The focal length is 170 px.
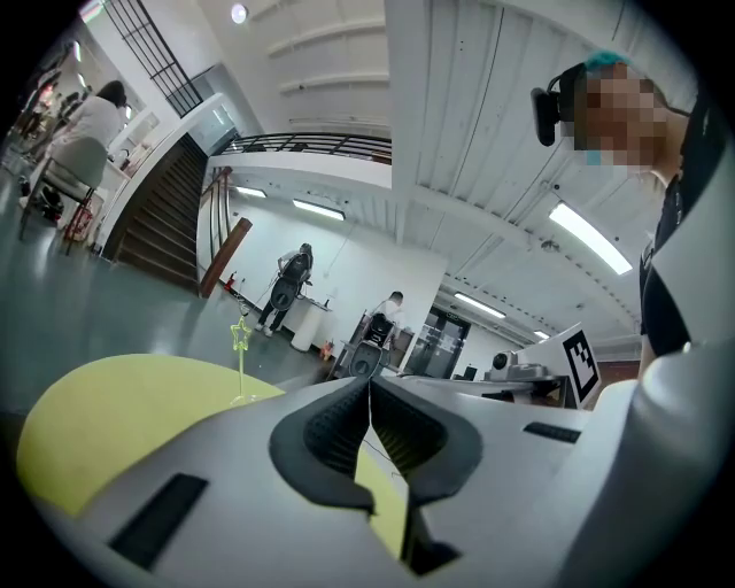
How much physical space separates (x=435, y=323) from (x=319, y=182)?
4.455m

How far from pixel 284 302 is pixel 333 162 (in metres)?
2.122

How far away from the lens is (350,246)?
3135 millimetres

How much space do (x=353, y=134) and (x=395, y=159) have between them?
1.907m

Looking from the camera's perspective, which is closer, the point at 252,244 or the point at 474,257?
the point at 474,257

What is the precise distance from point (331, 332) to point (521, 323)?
4136 millimetres

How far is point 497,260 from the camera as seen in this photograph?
226.0 centimetres

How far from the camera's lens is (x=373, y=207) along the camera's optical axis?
266.6cm

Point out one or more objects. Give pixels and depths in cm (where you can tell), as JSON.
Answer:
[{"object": "hall", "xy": [286, 286], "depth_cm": 231.2}, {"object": "yellow-green star stick", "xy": [240, 345]}]

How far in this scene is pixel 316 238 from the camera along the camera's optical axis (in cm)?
326.9

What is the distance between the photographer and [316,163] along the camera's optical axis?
2162 mm

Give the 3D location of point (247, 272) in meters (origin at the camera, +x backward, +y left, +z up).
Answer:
(-3.235, 2.529, 0.428)

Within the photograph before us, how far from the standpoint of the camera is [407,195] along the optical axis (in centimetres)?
184.3

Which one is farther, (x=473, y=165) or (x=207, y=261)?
(x=207, y=261)

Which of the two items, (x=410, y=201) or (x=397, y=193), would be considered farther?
(x=410, y=201)

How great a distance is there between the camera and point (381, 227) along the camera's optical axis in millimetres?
3107

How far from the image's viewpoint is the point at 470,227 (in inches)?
80.48

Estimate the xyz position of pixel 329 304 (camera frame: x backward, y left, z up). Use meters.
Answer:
(-2.877, 0.645, -0.202)
